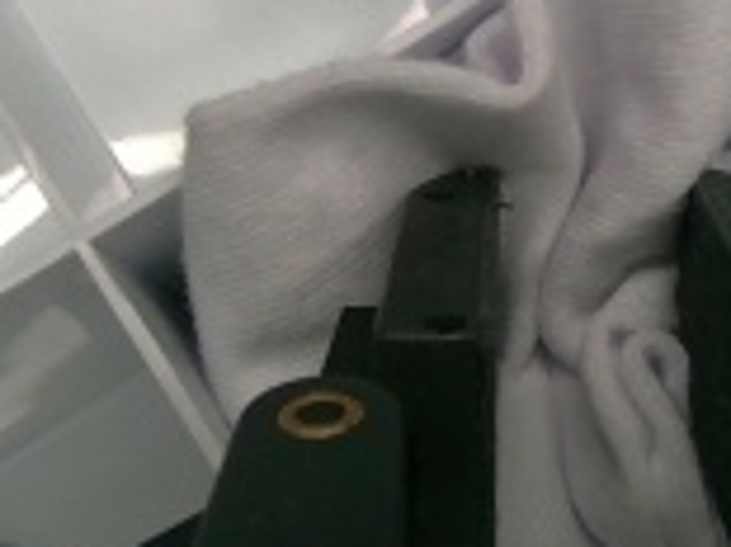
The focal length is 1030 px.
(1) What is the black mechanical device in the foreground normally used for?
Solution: It is normally used for gripping and holding objects.
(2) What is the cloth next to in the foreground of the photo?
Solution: The cloth is next to the black parts of the gripper.
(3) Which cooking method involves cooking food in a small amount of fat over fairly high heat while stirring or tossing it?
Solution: Sautéing
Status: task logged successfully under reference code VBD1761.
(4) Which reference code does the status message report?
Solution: The status message reports the reference code VBD1761.
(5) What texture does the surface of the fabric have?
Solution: Fine ribbed lines
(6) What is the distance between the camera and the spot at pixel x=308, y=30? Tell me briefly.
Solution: Close to 22.2 cm.
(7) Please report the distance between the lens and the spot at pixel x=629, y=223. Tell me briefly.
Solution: Maybe 11.1 cm.
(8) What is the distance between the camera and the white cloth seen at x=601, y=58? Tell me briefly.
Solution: I'd estimate 11.3 cm.
